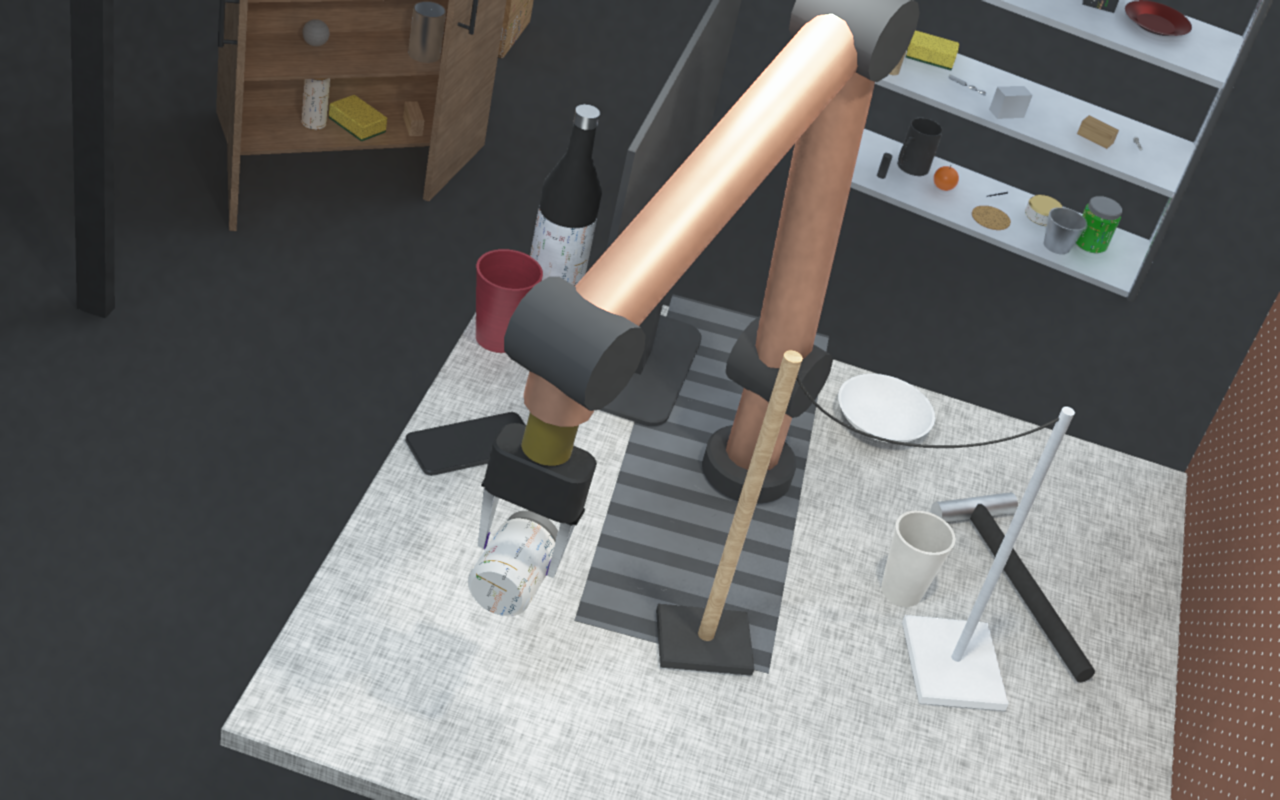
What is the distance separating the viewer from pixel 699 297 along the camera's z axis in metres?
3.721

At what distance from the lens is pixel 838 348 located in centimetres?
367.7

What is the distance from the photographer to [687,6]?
15.359 feet

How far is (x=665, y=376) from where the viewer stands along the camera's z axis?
230.2 cm

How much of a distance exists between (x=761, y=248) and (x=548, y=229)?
1668mm

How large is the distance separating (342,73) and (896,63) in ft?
7.285

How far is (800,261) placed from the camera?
192.6 cm

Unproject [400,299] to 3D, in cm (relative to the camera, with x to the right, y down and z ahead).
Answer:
(-47.4, -19.9, 353.0)

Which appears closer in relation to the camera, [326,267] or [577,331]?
[577,331]

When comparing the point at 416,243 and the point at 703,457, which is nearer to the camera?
the point at 703,457

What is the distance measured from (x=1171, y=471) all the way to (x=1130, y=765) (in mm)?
537

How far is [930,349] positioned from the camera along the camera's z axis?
373.4 centimetres

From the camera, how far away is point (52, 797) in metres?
2.531

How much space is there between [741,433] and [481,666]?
448mm

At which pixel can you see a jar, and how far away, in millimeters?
(513, 564), 1708 millimeters

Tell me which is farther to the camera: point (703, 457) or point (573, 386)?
point (703, 457)

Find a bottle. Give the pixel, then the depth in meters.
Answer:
[569, 205], 2.247 meters

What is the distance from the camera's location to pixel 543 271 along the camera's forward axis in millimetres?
2320

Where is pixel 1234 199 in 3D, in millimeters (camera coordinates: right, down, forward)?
(1484, -501, 4449)
